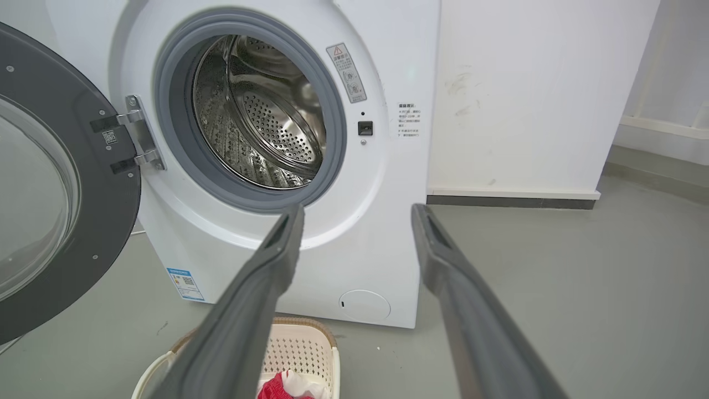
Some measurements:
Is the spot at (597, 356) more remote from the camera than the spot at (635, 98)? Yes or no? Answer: no
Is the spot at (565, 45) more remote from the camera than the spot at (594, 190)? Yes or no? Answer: no
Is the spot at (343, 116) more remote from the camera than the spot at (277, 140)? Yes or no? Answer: no
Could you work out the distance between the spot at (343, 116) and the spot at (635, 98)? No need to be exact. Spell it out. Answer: fifty-nine inches
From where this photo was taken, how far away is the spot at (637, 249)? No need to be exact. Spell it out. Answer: thirty-two inches
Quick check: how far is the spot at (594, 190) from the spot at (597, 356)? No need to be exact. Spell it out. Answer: twenty-six inches
